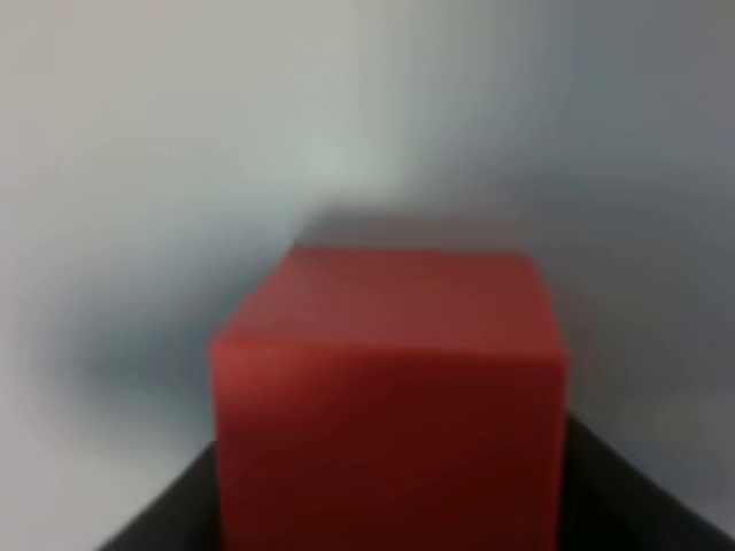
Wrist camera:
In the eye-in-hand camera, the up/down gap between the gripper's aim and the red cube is 3.1 centimeters up.
